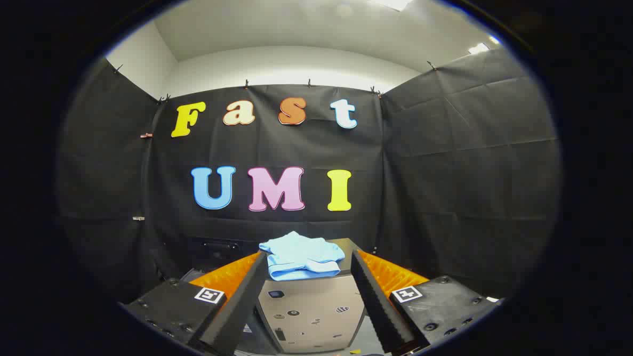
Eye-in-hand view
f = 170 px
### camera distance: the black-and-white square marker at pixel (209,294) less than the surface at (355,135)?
Yes

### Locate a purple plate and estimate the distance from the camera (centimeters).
I don't see the purple plate anywhere in the frame.

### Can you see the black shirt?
No

